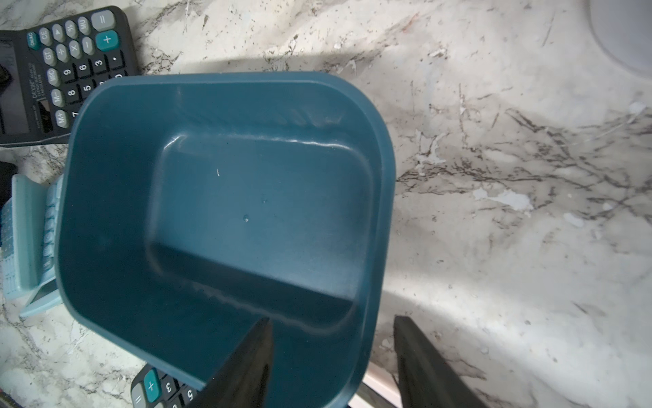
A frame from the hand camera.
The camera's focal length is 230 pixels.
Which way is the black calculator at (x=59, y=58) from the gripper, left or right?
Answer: Left.
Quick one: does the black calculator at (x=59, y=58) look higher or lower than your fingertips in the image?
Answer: Higher.
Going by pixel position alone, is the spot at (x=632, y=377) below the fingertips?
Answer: Yes.
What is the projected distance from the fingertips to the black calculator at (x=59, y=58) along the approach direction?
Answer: 20.8 centimeters.
